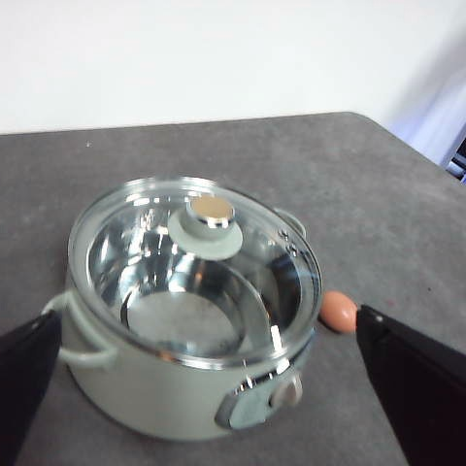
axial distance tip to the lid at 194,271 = 345 mm
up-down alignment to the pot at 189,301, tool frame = down by 185 mm
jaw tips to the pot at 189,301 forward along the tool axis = 344 mm
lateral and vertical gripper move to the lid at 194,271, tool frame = left by 17 mm, then down by 146 mm
